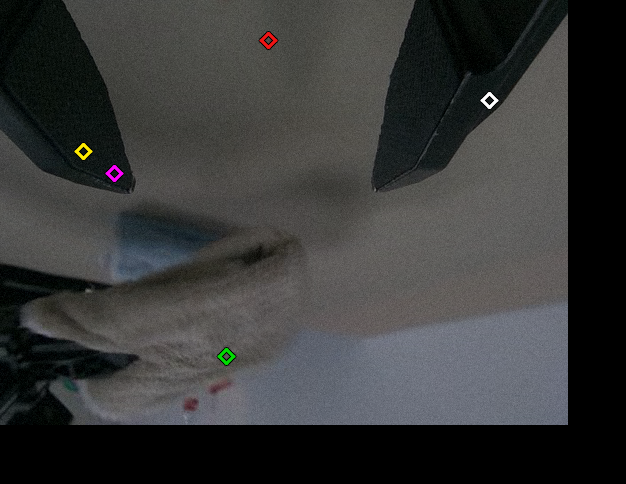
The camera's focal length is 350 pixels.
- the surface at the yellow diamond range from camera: 3.1in
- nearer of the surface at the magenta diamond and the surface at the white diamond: the surface at the white diamond
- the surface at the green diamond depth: 7.6in
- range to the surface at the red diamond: 6.6in
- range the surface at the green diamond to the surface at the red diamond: 6.6in
